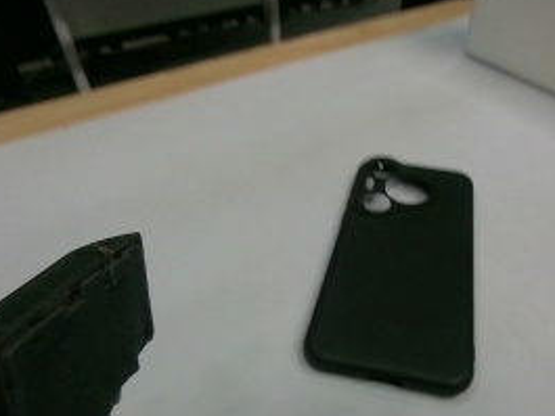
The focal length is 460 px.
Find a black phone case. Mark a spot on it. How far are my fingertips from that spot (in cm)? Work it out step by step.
Where the fingertips would meet: at (372, 263), depth ≈ 11.2 cm
Black phone case: at (390, 327), depth ≈ 21.4 cm
Ahead = object depth - fingertip depth = 21.4 - 11.2 = 10.2 cm
Right of the fingertips ≈ 1.8 cm
Down from the fingertips ≈ 3.6 cm
Total distance = sqrt(ahead^2 + right^2 + down^2) = sqrt(10.2^2 + 1.8^2 + 3.6^2) = 11.0 cm
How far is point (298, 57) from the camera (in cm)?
50.7
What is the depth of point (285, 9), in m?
2.298
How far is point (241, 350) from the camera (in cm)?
21.3
